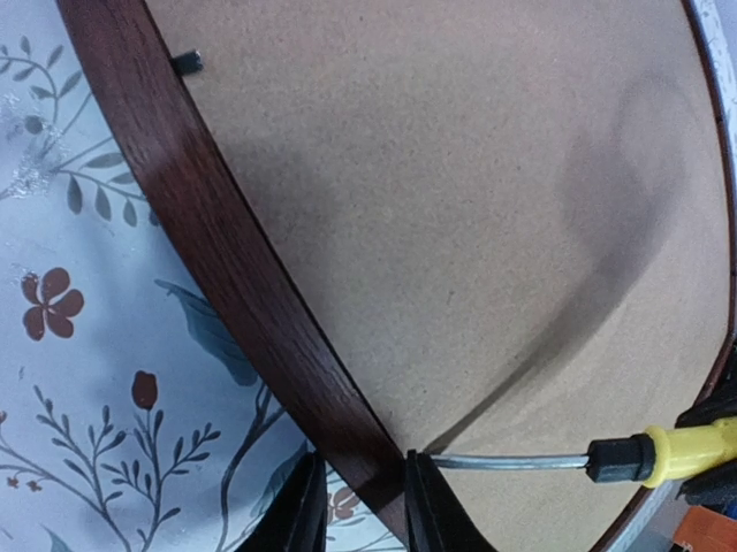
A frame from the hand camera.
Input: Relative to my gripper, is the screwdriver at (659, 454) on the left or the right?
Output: Right
